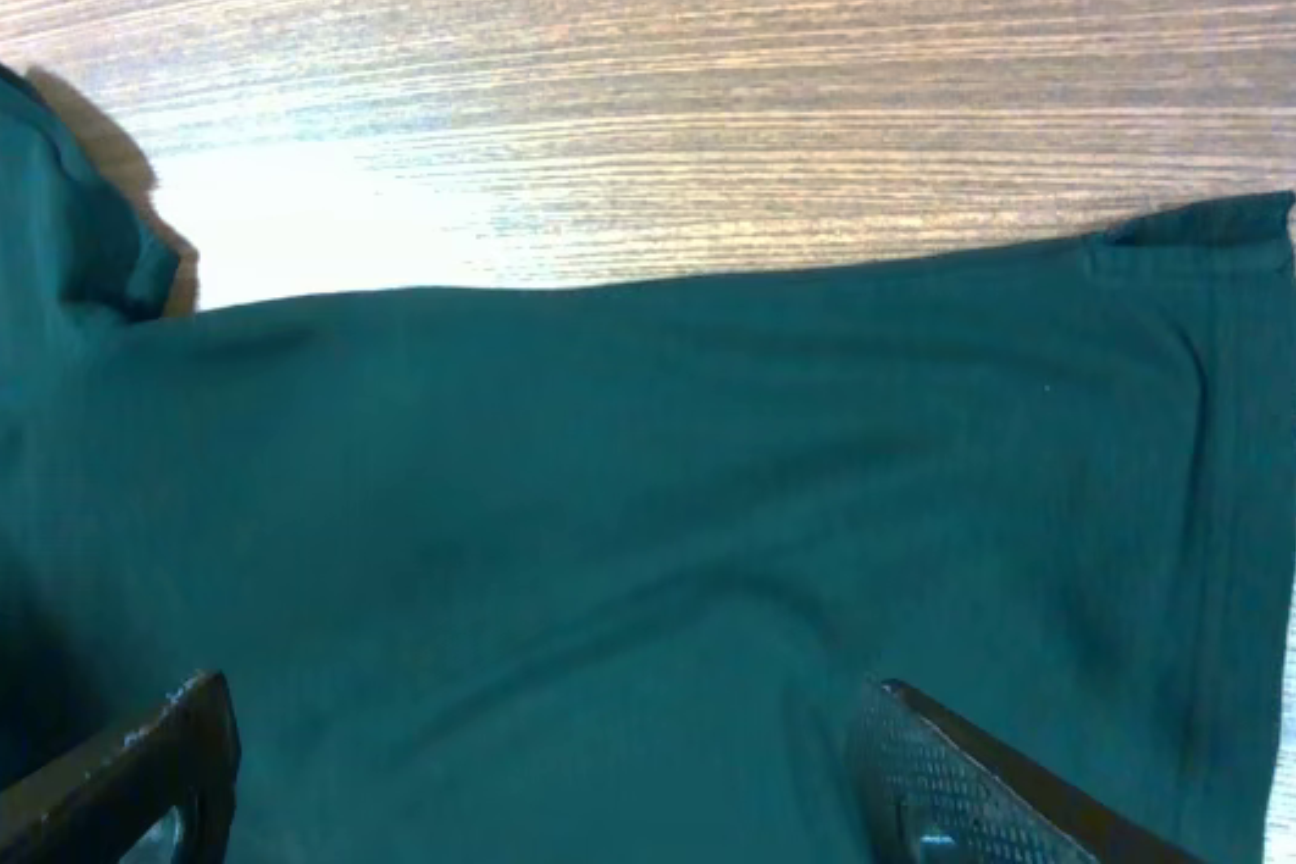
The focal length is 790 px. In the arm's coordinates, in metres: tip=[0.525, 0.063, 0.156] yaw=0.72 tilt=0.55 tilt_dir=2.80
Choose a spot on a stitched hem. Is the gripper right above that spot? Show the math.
Stitched hem: at (1241, 477)
Spot straight below the gripper: (711, 553)
Offset right in the image ≈ 0.139 m
Offset up in the image ≈ 0.026 m
Image right, in the arm's axes = (cos(yaw), sin(yaw)) = (cos(0.72), sin(0.72)) = (0.752, 0.659)
Image up, in the arm's axes = (-sin(yaw), cos(yaw)) = (-0.659, 0.752)
Move = offset right * image right + offset up * image up = 0.139 * (0.752, 0.659) + 0.026 * (-0.659, 0.752) = (0.087, 0.111) m
Goal = tip + move = (0.525, 0.063) + (0.087, 0.111) = (0.612, 0.174) m
Distance to move = sqrt(0.087^2 + 0.111^2) = 0.141 m
Lined up (within 0.02 m)? 0.141 >= 0.02, so no
